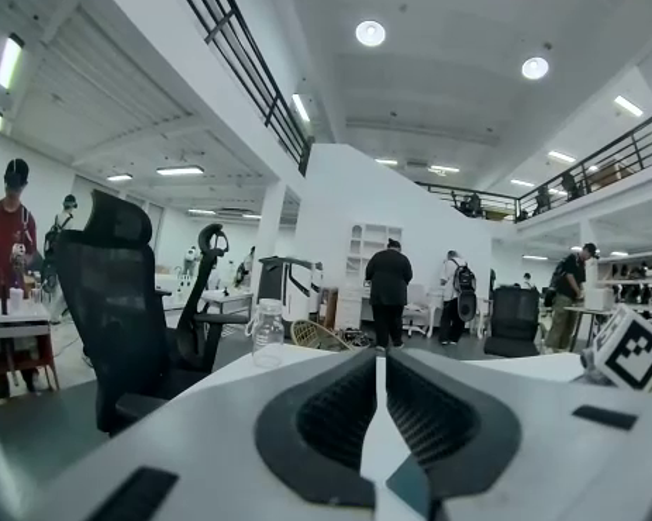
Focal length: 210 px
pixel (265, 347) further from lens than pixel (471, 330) no
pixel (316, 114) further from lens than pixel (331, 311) yes
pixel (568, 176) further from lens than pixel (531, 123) no
